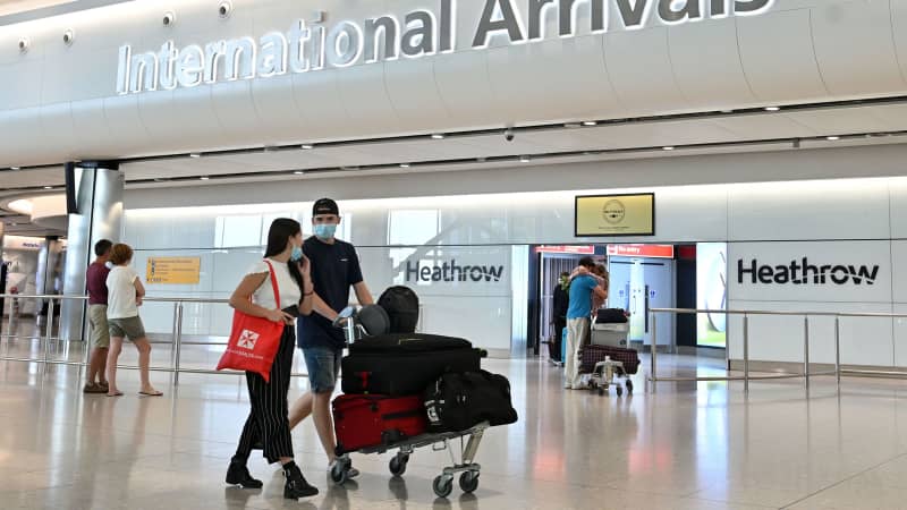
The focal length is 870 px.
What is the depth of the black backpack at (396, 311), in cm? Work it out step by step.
Endpoints: (398, 285), (398, 333)
Real span ~ 25.7 cm
Span in pixels = 333 - 285 = 48 px
Distance from the camera = focal length * real span / span in pixels = 870 * 25.7 / 48 = 465.8 cm
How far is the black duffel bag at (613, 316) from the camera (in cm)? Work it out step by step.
Endpoints: (594, 315), (628, 315)
Real span ~ 40.7 cm
Span in pixels = 628 - 594 = 34 px
Distance from the camera = focal length * real span / span in pixels = 870 * 40.7 / 34 = 1041.4 cm
